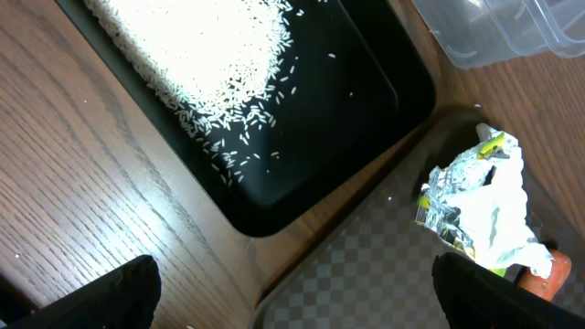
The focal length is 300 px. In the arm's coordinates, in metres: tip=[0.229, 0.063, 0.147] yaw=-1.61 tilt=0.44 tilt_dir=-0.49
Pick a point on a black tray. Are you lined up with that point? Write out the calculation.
Black tray: pixel (338, 128)
Spot straight below the gripper: (255, 193)
Error right in the picture ≈ 0.069 m
Error up in the picture ≈ 0.055 m
Picture right, in the arm's axes = (cos(yaw), sin(yaw)) = (cos(-1.61), sin(-1.61)) = (-0.039, -0.999)
Picture up, in the arm's axes = (-sin(yaw), cos(yaw)) = (0.999, -0.039)
Move = error right · picture right + error up · picture up = 0.069 · (-0.039, -0.999) + 0.055 · (0.999, -0.039) = (0.052, -0.071) m
Target = tip + move = (0.229, 0.063) + (0.052, -0.071) = (0.281, -0.008) m
Distance to move = √(0.052² + (-0.071)²) = 0.088 m
Lined up (within 0.02 m)? 0.088 ≥ 0.02, so no
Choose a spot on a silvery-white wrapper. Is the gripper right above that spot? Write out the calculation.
Silvery-white wrapper: pixel (476, 213)
Spot straight below the gripper: (255, 193)
Error right in the picture ≈ 0.185 m
Error up in the picture ≈ -0.016 m
Picture right, in the arm's axes = (cos(yaw), sin(yaw)) = (cos(-1.61), sin(-1.61)) = (-0.039, -0.999)
Picture up, in the arm's axes = (-sin(yaw), cos(yaw)) = (0.999, -0.039)
Move = error right · picture right + error up · picture up = 0.185 · (-0.039, -0.999) + (-0.016) · (0.999, -0.039) = (-0.023, -0.184) m
Target = tip + move = (0.229, 0.063) + (-0.023, -0.184) = (0.206, -0.121) m
Distance to move = √((-0.023)² + (-0.184)²) = 0.185 m
Lined up (within 0.02 m)? 0.185 ≥ 0.02, so no
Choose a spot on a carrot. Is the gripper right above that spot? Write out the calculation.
Carrot: pixel (543, 287)
Spot straight below the gripper: (255, 193)
Error right in the picture ≈ 0.266 m
Error up in the picture ≈ -0.090 m
Picture right, in the arm's axes = (cos(yaw), sin(yaw)) = (cos(-1.61), sin(-1.61)) = (-0.039, -0.999)
Picture up, in the arm's axes = (-sin(yaw), cos(yaw)) = (0.999, -0.039)
Move = error right · picture right + error up · picture up = 0.266 · (-0.039, -0.999) + (-0.090) · (0.999, -0.039) = (-0.100, -0.262) m
Target = tip + move = (0.229, 0.063) + (-0.100, -0.262) = (0.129, -0.199) m
Distance to move = √((-0.100)² + (-0.262)²) = 0.280 m
Lined up (within 0.02 m)? 0.280 ≥ 0.02, so no
